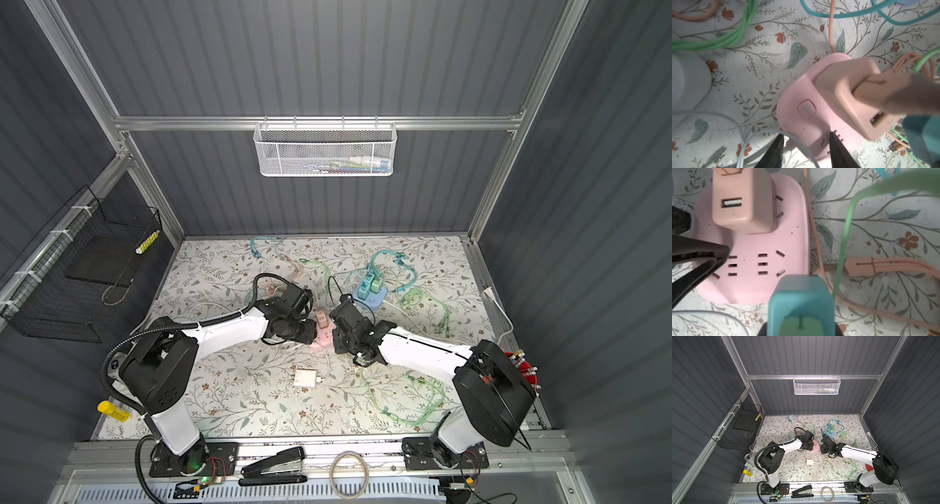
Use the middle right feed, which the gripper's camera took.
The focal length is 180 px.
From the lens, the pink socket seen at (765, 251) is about 14.5 cm away.
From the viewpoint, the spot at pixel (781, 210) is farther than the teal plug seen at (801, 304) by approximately 7.3 cm.
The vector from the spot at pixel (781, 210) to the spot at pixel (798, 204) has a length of 1.5 cm.
